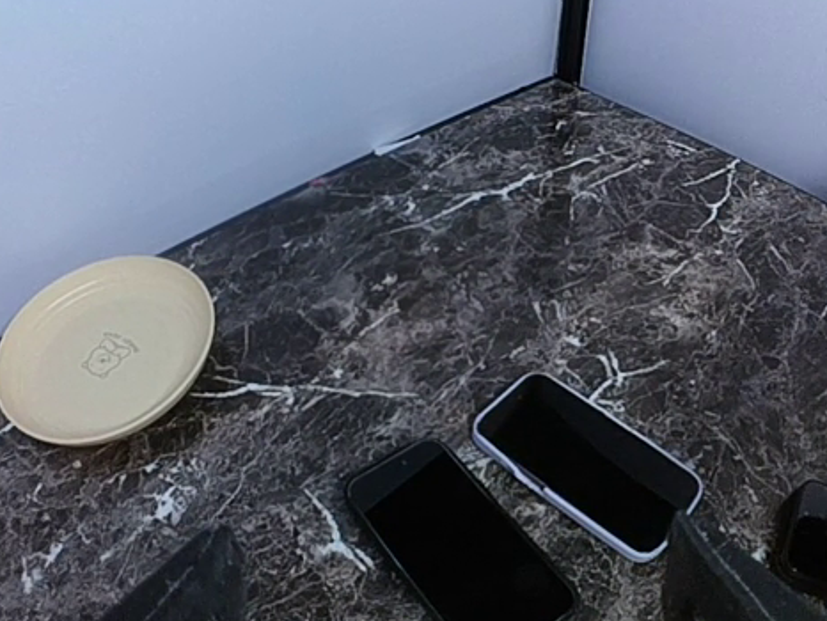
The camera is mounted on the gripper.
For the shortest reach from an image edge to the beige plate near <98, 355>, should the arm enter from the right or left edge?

left

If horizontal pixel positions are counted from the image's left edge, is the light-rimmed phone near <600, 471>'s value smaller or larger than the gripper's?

larger

